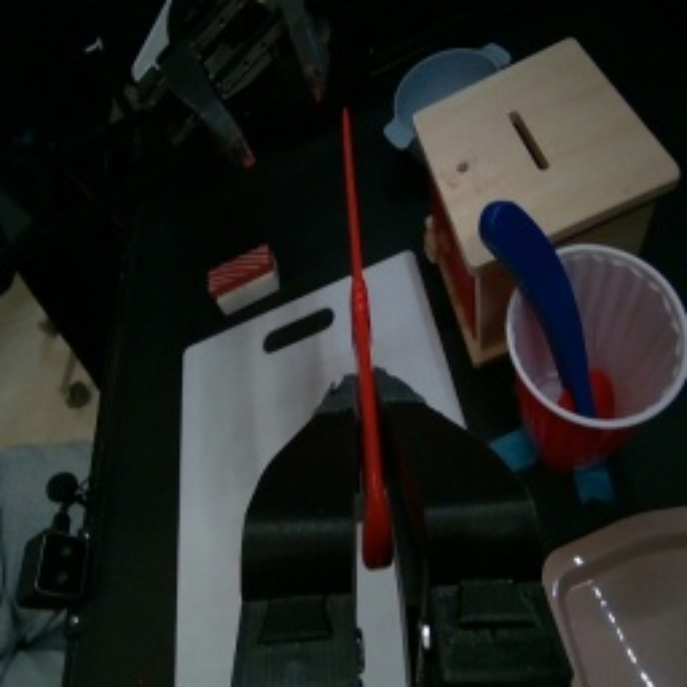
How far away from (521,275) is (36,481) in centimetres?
68.3

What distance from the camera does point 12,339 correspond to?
1.637 metres

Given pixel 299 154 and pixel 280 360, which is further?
pixel 299 154

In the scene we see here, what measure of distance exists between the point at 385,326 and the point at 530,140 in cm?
17.4

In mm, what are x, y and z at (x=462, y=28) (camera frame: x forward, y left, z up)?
(590, -165, 332)

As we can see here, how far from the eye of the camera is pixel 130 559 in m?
0.384

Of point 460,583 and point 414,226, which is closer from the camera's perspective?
point 460,583

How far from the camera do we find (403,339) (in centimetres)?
40.5

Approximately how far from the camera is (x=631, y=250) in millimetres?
323

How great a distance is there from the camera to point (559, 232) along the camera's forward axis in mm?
289

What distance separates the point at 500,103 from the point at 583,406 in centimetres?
19.7

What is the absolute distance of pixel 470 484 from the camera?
79mm

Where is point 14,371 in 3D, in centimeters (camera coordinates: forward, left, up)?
(154.9, 123.0, -8.3)

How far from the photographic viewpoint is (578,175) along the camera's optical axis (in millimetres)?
301

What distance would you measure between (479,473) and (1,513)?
0.745 meters

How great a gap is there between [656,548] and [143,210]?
2.151 ft

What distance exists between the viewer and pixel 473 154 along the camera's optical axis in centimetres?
33.6

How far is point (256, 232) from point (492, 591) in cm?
49.6

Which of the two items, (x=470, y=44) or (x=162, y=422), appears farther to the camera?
(x=470, y=44)

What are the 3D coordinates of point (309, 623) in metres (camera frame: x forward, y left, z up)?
(0.069, 0.006, -0.035)

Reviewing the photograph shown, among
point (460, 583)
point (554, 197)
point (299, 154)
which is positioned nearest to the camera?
point (460, 583)

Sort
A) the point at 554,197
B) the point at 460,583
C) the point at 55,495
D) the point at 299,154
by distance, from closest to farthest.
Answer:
the point at 460,583, the point at 554,197, the point at 55,495, the point at 299,154

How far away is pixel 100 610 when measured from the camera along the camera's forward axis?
1.222ft
